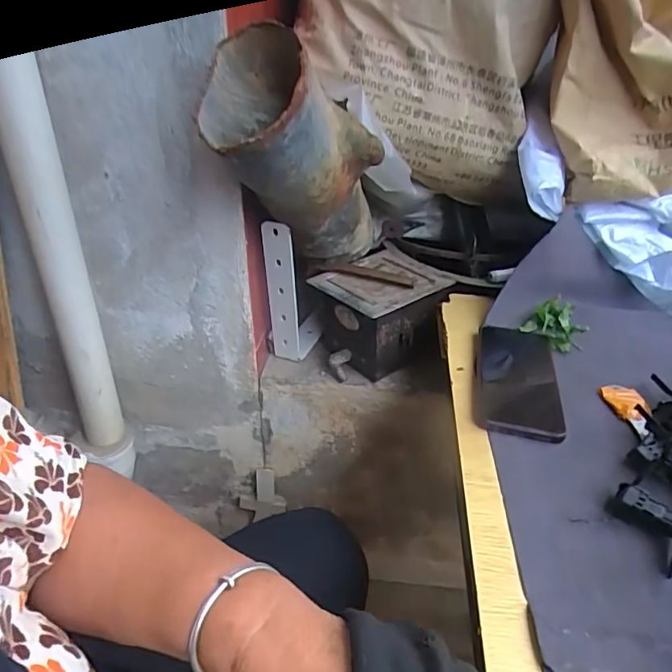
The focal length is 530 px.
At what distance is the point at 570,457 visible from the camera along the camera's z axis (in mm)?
445

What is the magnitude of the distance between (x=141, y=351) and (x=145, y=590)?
0.435 metres

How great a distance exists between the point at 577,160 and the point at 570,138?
30 mm

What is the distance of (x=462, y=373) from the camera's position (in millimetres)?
545

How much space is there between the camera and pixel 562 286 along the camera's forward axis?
0.657 metres

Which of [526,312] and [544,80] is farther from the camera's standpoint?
[544,80]

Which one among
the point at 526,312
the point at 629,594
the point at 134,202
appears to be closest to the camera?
the point at 629,594

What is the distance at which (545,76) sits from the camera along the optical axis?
28.03 inches

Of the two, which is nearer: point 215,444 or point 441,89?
point 441,89

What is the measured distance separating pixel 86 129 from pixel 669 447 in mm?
608

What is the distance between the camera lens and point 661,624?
0.333 m

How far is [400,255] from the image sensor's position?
2.425 ft

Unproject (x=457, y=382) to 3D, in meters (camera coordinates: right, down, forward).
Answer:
(0.123, 0.047, 0.533)

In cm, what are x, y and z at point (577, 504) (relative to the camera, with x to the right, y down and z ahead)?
(18.7, 13.1, 40.6)

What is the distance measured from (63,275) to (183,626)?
0.434 metres

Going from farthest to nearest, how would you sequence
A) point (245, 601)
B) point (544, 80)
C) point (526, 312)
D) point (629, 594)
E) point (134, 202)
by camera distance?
point (544, 80) → point (526, 312) → point (134, 202) → point (629, 594) → point (245, 601)

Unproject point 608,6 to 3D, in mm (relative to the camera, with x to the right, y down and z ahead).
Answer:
(281, -340, 541)

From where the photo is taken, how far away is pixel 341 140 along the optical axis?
1.715 feet

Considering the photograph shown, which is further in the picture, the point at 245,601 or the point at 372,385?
the point at 372,385

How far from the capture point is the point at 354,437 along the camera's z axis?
0.720m

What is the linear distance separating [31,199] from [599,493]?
0.586 metres

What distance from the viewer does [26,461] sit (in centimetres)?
28.2

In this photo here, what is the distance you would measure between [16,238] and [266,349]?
320mm
